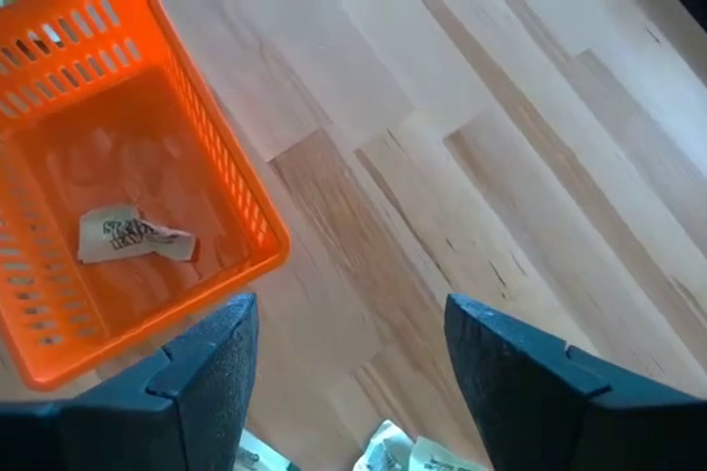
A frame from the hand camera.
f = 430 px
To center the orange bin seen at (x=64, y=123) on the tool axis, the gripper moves 14.8cm left and 3.4cm up.
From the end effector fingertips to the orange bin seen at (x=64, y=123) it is 20.7cm.
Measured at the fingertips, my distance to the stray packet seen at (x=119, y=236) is 15.6cm.
